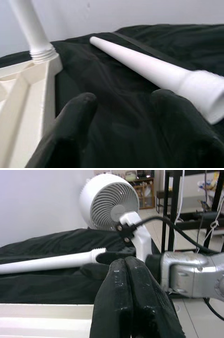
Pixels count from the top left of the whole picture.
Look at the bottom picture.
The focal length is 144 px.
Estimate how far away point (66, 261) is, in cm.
34.3
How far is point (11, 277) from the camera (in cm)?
32.4
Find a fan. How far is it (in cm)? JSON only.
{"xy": [108, 201], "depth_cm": 56.9}
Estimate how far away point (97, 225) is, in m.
0.608
